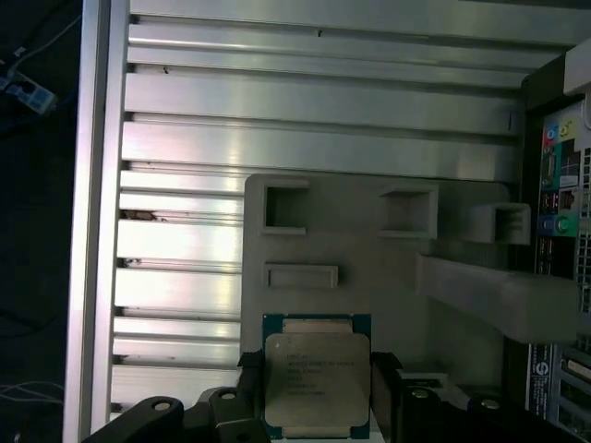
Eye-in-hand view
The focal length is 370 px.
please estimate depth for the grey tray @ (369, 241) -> 29.5 cm.
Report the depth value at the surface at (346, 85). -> 30.0 cm.
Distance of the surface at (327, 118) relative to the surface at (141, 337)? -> 23.5 cm.
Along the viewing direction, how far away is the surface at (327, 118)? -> 29.9 cm.
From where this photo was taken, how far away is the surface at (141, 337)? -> 29.7 cm.
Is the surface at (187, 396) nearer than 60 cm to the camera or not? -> Yes.
